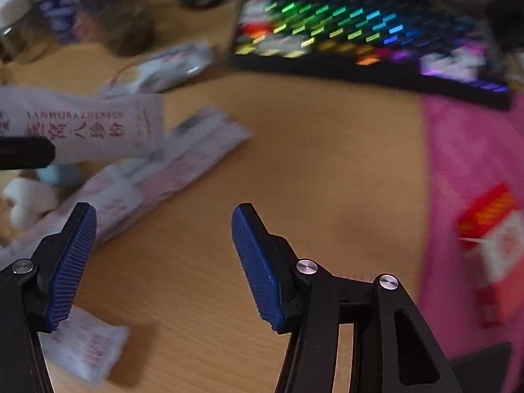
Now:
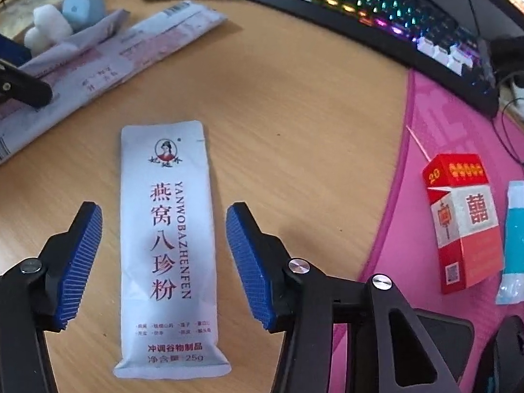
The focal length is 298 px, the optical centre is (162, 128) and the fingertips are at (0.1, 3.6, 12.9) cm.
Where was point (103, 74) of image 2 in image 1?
[112, 208]
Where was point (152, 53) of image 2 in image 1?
[160, 192]
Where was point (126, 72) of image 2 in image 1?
[137, 205]
